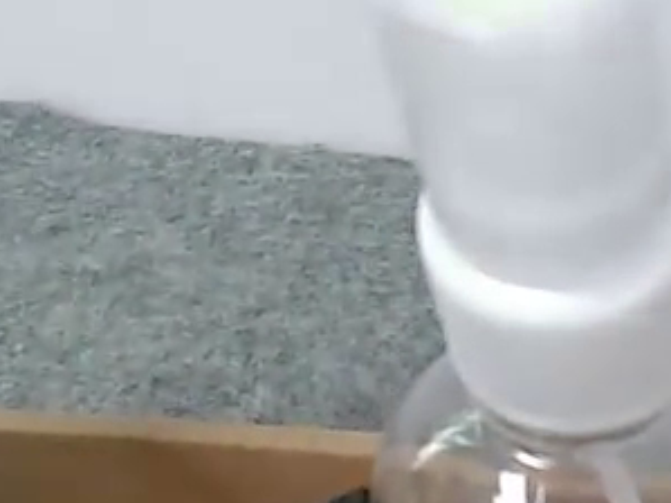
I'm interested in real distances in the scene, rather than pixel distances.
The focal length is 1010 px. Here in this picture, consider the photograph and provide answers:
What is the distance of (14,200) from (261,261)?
0.290 feet

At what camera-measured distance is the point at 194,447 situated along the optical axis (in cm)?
16.8

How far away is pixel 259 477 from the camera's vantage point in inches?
6.66

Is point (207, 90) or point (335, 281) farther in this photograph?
point (207, 90)

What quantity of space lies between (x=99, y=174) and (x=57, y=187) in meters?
0.01

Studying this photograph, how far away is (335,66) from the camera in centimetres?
30.8

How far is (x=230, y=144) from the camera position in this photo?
33.9cm

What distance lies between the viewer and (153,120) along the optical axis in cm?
35.3

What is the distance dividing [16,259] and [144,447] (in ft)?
0.49

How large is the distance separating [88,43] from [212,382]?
140 mm

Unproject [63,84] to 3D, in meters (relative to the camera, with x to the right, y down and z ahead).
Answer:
(-0.088, -0.055, 0.358)

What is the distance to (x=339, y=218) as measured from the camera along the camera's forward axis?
0.977 ft

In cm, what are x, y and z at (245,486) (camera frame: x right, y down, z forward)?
(-1.5, 3.9, 17.2)

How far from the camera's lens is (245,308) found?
0.895ft

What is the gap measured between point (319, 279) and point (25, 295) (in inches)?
3.17

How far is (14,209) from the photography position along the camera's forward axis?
1.067ft

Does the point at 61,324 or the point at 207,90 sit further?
the point at 207,90

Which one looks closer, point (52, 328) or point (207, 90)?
point (52, 328)

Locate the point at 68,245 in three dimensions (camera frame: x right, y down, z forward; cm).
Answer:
(-7.6, -0.1, 30.8)

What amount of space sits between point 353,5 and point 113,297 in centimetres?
10.4

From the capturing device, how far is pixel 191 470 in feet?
0.57
